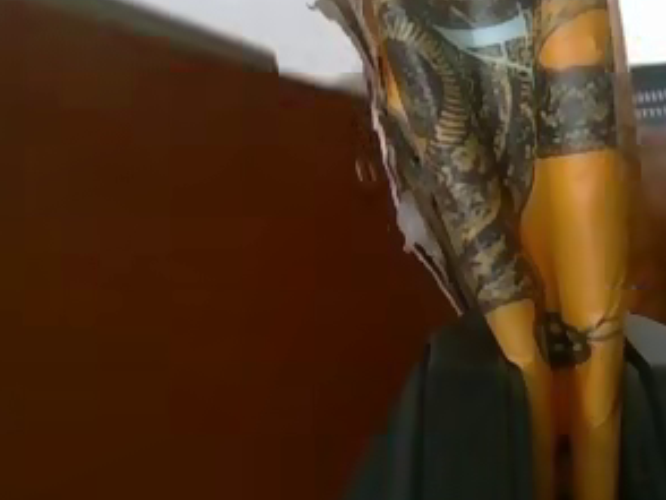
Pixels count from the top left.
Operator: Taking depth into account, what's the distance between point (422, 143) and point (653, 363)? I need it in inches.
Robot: 1.1 in.
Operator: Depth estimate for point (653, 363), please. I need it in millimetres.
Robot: 74 mm.
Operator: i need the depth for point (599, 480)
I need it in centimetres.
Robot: 7.5 cm.
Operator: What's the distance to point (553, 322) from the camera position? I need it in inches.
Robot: 3.0 in.
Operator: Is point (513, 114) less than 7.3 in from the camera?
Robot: Yes.
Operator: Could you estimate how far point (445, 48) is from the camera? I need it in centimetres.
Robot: 7.9 cm.
